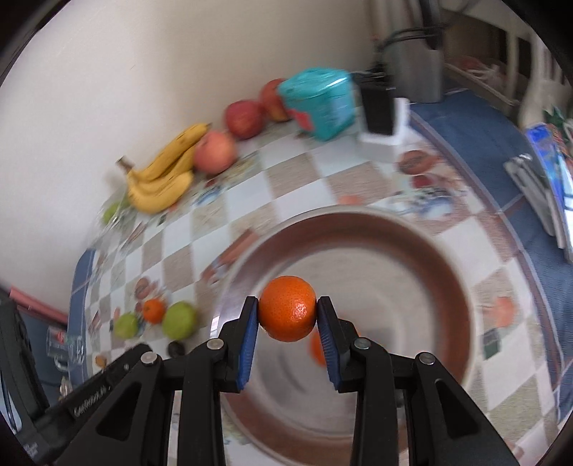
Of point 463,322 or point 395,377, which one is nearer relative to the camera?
point 395,377

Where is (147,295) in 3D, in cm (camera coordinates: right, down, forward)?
(-22.5, 8.0, 29.9)

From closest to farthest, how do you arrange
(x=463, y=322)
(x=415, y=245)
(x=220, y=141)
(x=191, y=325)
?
(x=463, y=322), (x=415, y=245), (x=191, y=325), (x=220, y=141)

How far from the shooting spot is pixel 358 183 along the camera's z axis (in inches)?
9.18

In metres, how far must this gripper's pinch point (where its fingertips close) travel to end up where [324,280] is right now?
0.084

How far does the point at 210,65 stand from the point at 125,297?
0.471 m

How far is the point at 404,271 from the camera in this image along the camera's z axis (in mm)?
174

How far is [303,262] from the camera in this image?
0.217 meters

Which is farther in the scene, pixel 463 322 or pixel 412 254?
pixel 412 254

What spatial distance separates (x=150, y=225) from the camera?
374mm

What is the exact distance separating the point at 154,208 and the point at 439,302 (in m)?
0.446

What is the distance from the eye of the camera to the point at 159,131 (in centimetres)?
37.0

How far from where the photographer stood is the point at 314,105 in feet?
0.751

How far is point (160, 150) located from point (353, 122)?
1.336ft

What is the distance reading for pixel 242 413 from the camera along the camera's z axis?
153mm

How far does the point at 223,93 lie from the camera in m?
0.348

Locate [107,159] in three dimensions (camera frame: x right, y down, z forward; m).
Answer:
(-0.430, -0.211, 0.372)

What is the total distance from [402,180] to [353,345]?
0.205 meters

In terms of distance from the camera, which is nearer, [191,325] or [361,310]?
[361,310]

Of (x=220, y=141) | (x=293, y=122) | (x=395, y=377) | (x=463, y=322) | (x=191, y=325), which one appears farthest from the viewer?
(x=293, y=122)

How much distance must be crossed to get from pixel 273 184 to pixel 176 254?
0.175 m

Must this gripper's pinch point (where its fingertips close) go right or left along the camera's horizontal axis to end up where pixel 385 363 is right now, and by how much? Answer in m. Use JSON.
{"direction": "right", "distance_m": 0.034}

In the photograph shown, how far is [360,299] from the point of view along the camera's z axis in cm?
18.5

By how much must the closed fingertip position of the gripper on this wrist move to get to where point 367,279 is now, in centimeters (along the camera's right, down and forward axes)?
(7.3, -0.6, 5.9)

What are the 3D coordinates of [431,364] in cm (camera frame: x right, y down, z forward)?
(5.4, 4.3, 5.9)

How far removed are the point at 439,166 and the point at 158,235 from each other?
0.438 meters

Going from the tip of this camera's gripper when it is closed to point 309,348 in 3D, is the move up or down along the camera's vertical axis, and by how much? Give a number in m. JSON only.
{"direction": "down", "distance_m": 0.056}
